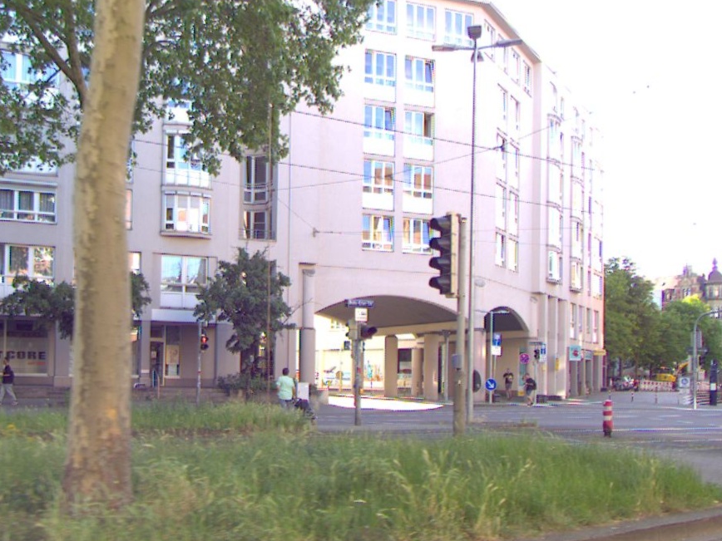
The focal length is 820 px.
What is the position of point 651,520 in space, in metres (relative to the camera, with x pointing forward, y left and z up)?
(7.73, -2.53, -2.15)

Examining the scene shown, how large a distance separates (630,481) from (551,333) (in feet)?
163

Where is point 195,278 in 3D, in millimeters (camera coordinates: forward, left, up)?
(34084, 6970, -278)

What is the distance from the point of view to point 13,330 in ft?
125

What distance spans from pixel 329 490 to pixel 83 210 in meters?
2.99

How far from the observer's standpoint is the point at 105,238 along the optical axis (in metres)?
5.91

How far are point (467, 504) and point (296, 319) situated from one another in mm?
33449

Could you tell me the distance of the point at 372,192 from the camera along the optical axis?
4316cm

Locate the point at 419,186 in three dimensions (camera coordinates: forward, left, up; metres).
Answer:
(46.34, -2.96, 4.29)

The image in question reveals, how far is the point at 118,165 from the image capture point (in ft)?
20.1

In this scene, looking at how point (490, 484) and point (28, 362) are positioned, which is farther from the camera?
point (28, 362)

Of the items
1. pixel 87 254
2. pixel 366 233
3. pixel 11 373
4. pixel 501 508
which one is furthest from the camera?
pixel 366 233

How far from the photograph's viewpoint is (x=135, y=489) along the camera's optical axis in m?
6.42

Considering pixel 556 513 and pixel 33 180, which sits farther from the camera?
pixel 33 180

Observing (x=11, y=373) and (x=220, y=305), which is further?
(x=220, y=305)

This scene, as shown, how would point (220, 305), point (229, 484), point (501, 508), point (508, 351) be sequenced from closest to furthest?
point (229, 484)
point (501, 508)
point (220, 305)
point (508, 351)

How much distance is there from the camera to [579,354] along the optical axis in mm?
64196

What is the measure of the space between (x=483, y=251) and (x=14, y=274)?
26918mm

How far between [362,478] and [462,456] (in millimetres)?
1945

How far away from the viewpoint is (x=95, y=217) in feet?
19.5

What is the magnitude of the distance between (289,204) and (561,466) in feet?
106

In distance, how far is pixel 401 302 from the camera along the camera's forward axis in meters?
47.7

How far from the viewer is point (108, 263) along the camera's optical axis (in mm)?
5953
